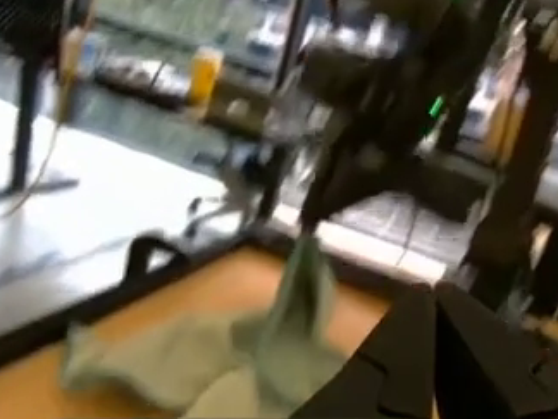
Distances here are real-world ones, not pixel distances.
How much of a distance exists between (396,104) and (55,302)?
2035 millimetres

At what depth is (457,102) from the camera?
1.316 ft

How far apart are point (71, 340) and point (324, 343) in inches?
9.11

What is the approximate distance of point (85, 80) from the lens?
7.751 ft

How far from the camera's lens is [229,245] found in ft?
2.742

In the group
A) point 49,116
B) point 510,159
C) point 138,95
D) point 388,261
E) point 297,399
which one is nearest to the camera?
point 297,399

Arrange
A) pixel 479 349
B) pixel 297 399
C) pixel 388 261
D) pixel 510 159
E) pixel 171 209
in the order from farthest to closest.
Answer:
1. pixel 171 209
2. pixel 388 261
3. pixel 510 159
4. pixel 297 399
5. pixel 479 349

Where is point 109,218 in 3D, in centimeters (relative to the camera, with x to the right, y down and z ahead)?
(-85.4, 4.6, 306.8)

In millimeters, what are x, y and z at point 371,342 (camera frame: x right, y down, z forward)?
(13, 19, 79)

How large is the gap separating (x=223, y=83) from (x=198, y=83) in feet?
0.365

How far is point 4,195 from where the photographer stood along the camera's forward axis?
9.852 ft

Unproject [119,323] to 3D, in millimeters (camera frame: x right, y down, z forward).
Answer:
(-157, 115, 596)

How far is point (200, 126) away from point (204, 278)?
1.597 m

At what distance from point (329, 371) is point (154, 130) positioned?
3432 millimetres

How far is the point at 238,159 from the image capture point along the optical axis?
2.946 m

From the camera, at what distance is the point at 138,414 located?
0.471m

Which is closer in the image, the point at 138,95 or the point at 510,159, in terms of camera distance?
the point at 510,159

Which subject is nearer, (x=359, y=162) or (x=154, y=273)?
(x=359, y=162)

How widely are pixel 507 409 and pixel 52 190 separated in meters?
3.410

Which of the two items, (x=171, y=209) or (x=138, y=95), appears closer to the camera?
(x=138, y=95)

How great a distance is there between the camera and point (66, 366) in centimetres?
50.0

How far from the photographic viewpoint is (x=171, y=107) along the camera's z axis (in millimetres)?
2296

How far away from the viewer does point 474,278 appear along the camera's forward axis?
734 mm
